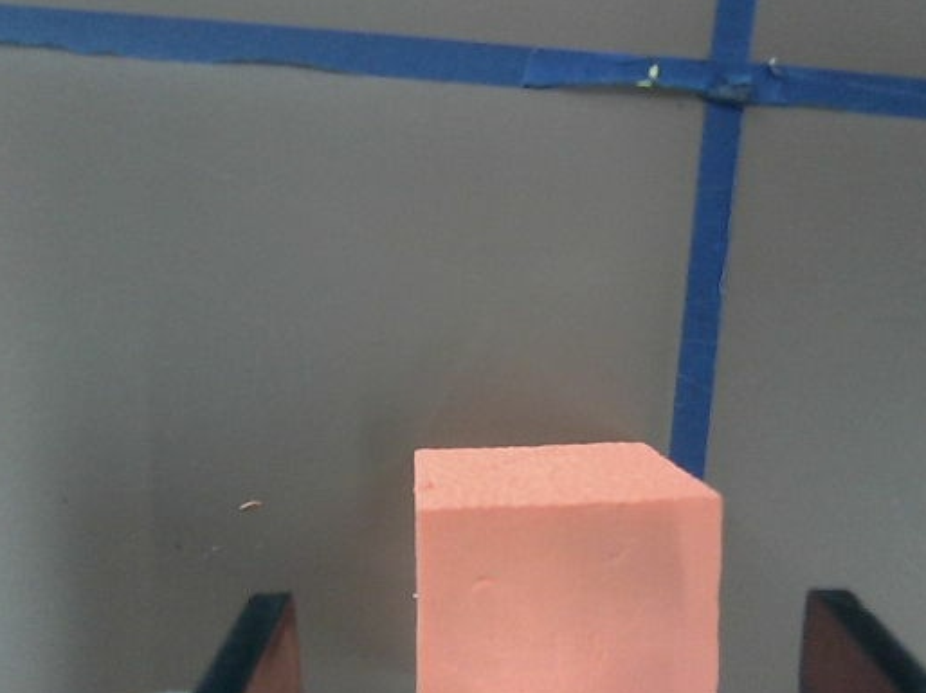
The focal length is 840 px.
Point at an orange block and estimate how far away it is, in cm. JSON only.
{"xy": [566, 634], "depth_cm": 15.9}
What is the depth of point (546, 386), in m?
0.21
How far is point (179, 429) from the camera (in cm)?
20.6
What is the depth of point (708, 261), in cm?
21.1
